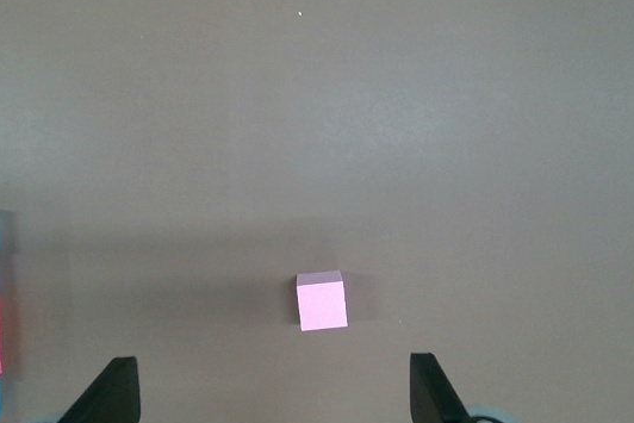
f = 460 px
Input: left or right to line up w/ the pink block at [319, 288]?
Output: right
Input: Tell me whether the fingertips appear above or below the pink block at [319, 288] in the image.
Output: below
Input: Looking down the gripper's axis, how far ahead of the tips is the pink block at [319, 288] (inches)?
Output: 16.5 in
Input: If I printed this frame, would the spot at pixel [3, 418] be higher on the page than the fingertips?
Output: no
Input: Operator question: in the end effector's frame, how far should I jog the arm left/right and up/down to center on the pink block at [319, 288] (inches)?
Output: 1.3 in to the right, 4.4 in down
